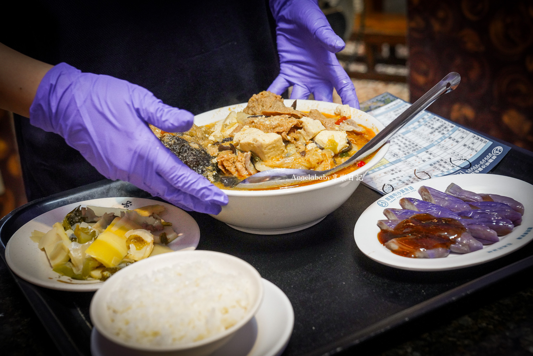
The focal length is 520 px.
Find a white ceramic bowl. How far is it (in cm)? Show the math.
Position in the image: (292, 198)
Edges: (218, 219), (388, 144)
Size in pixels = sqrt((388 - 218)^2 + (219 - 144)^2) = 186 px
Real size: about 15.5 cm
Depth = focal length * real size / size in pixels = 520 * 15.5 / 186 = 43.3 cm
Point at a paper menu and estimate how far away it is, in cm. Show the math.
Position in the image: (427, 148)
Edges: (391, 145), (504, 156)
Size in pixels = sqrt((504 - 391)^2 + (156 - 145)^2) = 114 px
Real size: about 12.2 cm
Depth = focal length * real size / size in pixels = 520 * 12.2 / 114 = 55.6 cm
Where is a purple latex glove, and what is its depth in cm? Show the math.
Position in the image: (122, 135)
Edges: (42, 79), (226, 203)
Size in pixels = sqrt((226 - 42)^2 + (203 - 79)^2) = 222 px
Real size: about 18.1 cm
Depth = focal length * real size / size in pixels = 520 * 18.1 / 222 = 42.4 cm
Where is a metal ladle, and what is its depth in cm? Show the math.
Position in the image: (364, 152)
Edges: (236, 187), (460, 80)
Size in pixels = sqrt((460 - 236)^2 + (187 - 80)^2) = 248 px
Real size: about 21.5 cm
Depth = focal length * real size / size in pixels = 520 * 21.5 / 248 = 45.1 cm
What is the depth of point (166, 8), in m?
0.570
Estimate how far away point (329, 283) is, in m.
0.403
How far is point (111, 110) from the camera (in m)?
0.416
